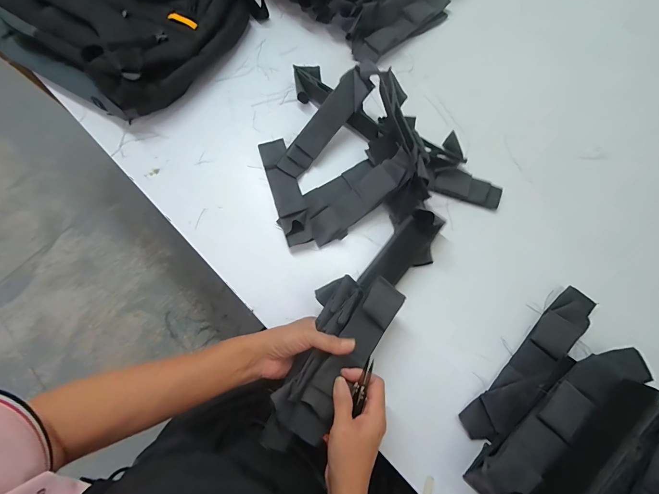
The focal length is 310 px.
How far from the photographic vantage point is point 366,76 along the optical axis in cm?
48.0

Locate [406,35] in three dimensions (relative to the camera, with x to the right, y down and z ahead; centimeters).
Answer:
(15.1, -41.1, 61.0)

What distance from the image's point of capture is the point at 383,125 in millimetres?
515

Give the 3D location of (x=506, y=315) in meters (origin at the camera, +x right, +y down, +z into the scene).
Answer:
(0.256, 0.100, 0.448)

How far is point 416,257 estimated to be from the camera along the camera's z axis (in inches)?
17.34

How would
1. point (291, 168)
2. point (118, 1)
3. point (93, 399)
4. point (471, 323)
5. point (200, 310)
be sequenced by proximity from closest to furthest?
point (93, 399), point (471, 323), point (291, 168), point (118, 1), point (200, 310)

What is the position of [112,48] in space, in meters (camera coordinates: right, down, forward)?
(-0.361, -0.329, 0.527)

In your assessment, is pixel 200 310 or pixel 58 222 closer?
pixel 200 310

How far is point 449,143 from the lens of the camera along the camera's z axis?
19.34 inches

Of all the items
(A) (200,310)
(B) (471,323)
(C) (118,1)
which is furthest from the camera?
(A) (200,310)

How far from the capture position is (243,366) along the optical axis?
0.34 metres

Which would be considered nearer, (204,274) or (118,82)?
(118,82)

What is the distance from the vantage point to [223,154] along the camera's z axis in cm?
56.1

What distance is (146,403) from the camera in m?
0.29

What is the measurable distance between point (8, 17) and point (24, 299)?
1.38m

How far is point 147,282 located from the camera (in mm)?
1357

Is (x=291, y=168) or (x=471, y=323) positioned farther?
(x=291, y=168)

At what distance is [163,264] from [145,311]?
0.687ft

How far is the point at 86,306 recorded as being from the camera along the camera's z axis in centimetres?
134.7

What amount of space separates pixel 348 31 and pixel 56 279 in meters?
1.61

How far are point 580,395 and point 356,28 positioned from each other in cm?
67.4

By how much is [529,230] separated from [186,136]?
0.62 m

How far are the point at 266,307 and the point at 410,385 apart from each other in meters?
0.24
